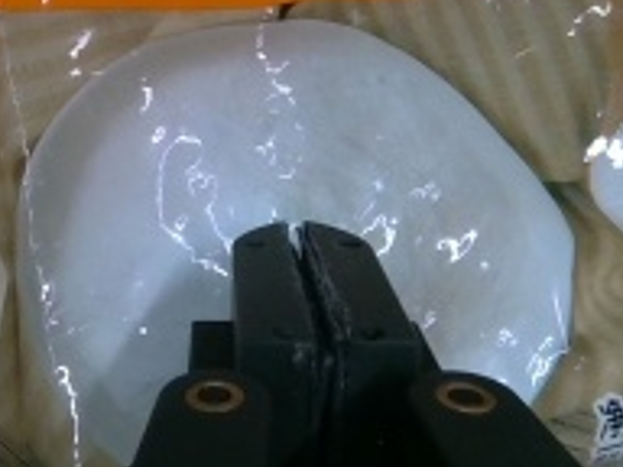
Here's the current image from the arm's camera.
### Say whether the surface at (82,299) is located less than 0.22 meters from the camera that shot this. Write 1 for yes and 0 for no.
1

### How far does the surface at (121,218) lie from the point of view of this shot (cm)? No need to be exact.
It's roughly 11 centimeters from the lens.

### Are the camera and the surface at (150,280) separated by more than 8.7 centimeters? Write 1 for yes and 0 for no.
1

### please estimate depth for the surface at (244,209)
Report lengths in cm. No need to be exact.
12 centimeters from the camera.

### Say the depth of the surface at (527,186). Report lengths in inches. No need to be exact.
About 5 inches from the camera.

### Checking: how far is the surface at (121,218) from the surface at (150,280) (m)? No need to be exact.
It comes to 0.01 meters.

